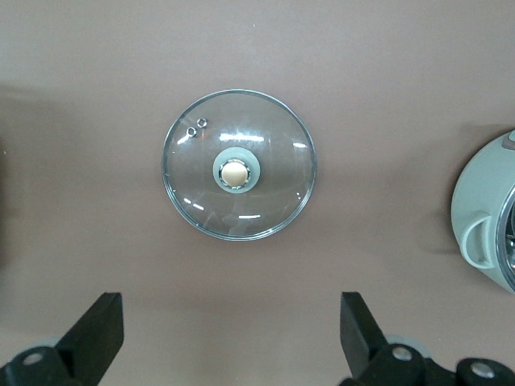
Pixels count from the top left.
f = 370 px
- How wide is the lid from the gripper's point of view?
1: 0.085 m
2: 0.120 m
3: 0.238 m
4: 0.169 m
- 3
- From this vantage point, how far off is the pot?
1: 0.120 m
2: 0.497 m
3: 1.013 m
4: 0.244 m
- 2
